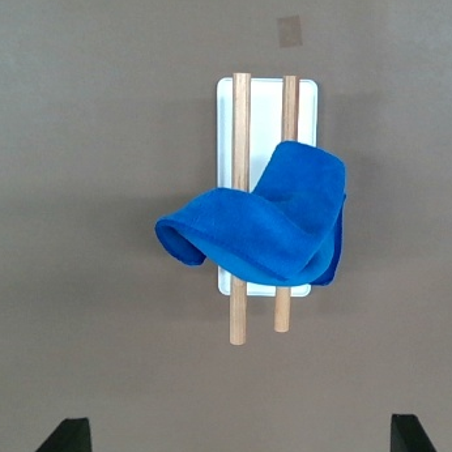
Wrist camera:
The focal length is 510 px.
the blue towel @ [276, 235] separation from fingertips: 9 in
